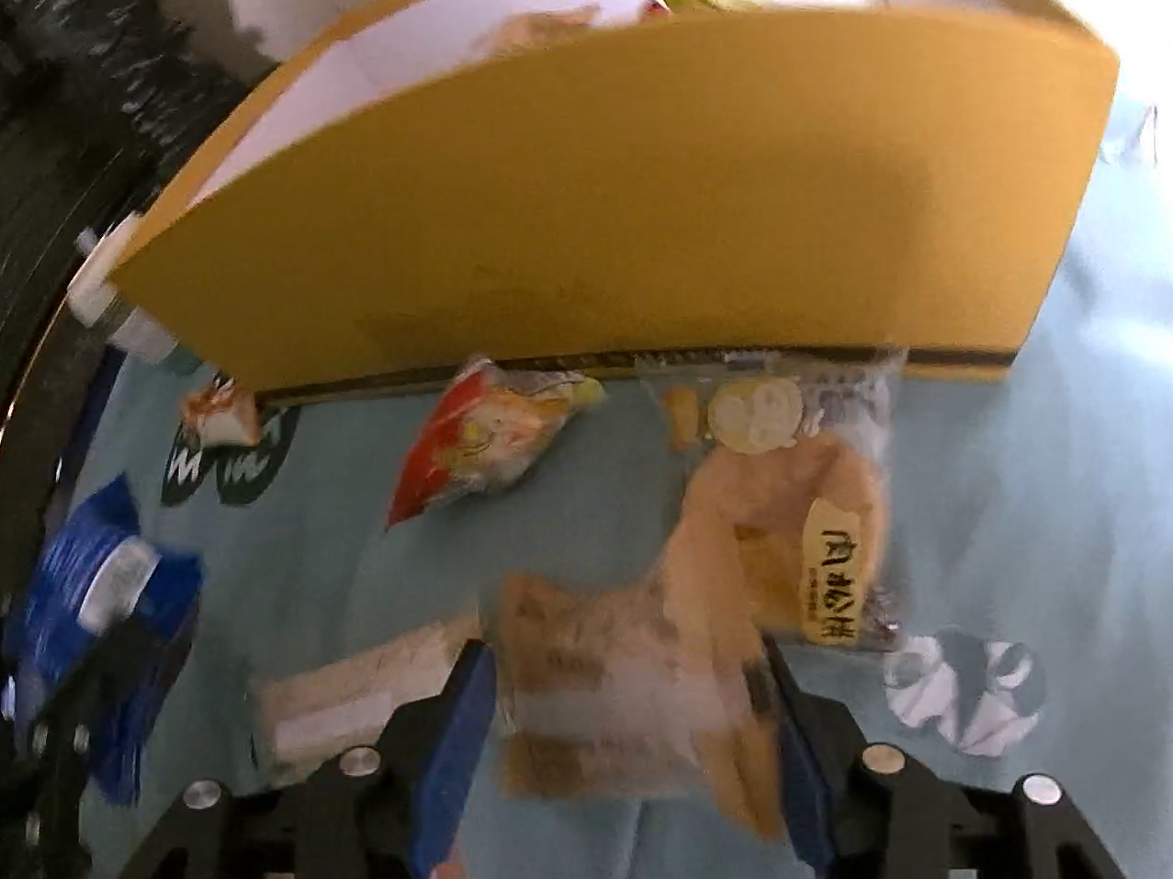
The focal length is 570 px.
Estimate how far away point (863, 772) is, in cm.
7.2
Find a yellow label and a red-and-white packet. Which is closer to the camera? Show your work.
Yellow label: at (815, 534), depth ≈ 12.2 cm
Red-and-white packet: at (483, 446), depth ≈ 15.5 cm
Depths: 12.2 < 15.5
Answer: yellow label
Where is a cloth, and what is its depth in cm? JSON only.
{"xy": [1089, 552], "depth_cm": 12.0}
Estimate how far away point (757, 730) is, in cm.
10.8
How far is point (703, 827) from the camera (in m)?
0.131
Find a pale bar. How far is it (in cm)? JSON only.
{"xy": [355, 699], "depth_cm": 15.4}
